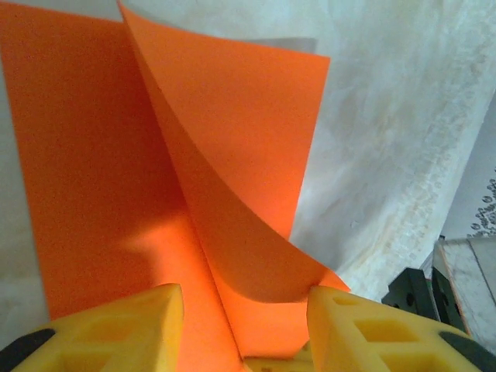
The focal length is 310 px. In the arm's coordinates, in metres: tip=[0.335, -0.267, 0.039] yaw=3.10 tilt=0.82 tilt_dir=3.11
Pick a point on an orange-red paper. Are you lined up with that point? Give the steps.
Orange-red paper: pixel (235, 104)
Spot straight below the gripper: (232, 290)
Offset right in the picture ≈ 0.016 m
Offset up in the picture ≈ 0.054 m
Picture right, in the arm's axes = (cos(yaw), sin(yaw)) = (cos(3.10), sin(3.10)) = (-0.999, 0.042)
Picture up, in the arm's axes = (-sin(yaw), cos(yaw)) = (-0.042, -0.999)
Move = offset right × picture right + offset up × picture up = 0.016 × (-0.999, 0.042) + 0.054 × (-0.042, -0.999) = (-0.018, -0.053) m
New position = tip + move = (0.335, -0.267) + (-0.018, -0.053) = (0.317, -0.320) m
Distance to move = √((-0.018)² + (-0.053)²) = 0.056 m
Lined up (within 0.02 m)? 0.056 ≥ 0.02, so no
